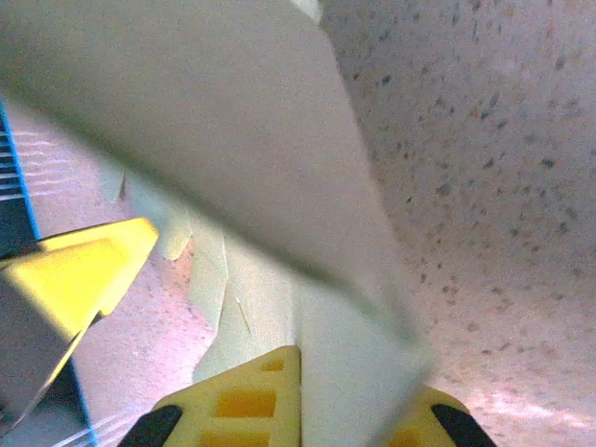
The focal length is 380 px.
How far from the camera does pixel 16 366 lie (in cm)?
13.9

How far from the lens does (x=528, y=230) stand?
0.10 m

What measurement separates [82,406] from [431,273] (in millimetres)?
755

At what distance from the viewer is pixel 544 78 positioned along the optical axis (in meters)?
0.09

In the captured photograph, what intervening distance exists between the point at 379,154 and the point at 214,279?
0.437 feet

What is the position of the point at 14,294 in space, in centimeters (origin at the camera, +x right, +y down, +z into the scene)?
(-10.4, 2.6, 13.6)

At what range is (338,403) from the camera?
0.211 feet

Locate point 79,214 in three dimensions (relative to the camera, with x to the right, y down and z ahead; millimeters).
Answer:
(-236, -10, 402)

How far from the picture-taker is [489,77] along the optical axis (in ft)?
0.32

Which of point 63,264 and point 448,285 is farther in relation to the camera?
point 63,264

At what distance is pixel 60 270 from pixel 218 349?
0.12 meters

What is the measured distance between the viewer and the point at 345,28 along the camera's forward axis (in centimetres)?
12.6

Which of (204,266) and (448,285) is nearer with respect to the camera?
(448,285)

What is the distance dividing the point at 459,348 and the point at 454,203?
0.154ft

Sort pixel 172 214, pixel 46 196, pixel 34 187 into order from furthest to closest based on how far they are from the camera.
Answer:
pixel 34 187 > pixel 46 196 > pixel 172 214

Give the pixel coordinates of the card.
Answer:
(230, 116)

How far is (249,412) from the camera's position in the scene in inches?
2.84

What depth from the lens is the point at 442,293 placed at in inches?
4.70
